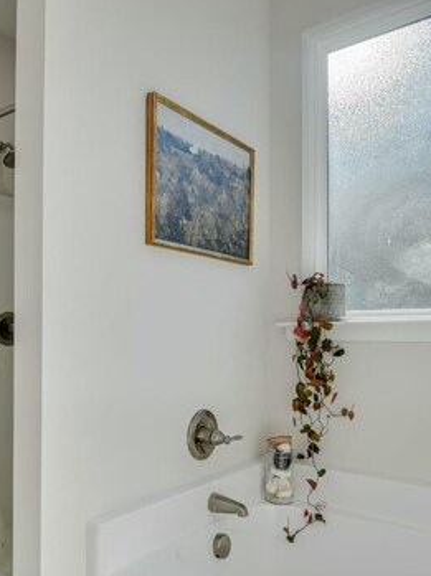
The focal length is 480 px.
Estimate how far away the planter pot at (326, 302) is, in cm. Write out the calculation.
Endpoints: (301, 299), (345, 299)
Physical span ≈ 14.9 cm
Span in the image = 345 − 301 = 44 px
Distance from the camera = focal length × physical span ÷ span in the image = 480 × 14.9 ÷ 44 = 162.5 cm
